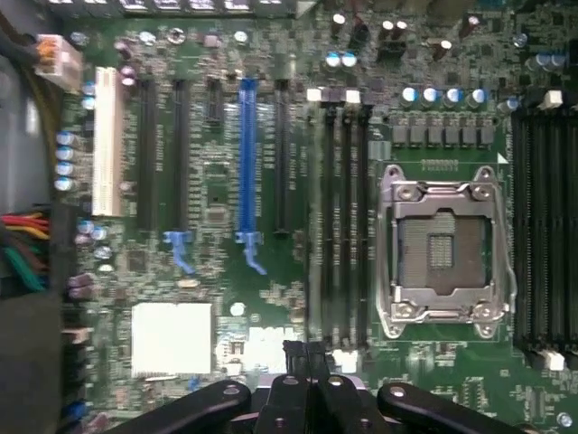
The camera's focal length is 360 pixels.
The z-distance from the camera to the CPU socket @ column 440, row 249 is 0.212 meters.
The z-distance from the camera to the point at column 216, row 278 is 0.215 meters.
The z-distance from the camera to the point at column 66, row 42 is 0.203 meters.
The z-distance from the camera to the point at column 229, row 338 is 0.214 meters.
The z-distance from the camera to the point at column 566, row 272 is 0.213 meters.
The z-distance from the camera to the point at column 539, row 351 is 0.203 meters.
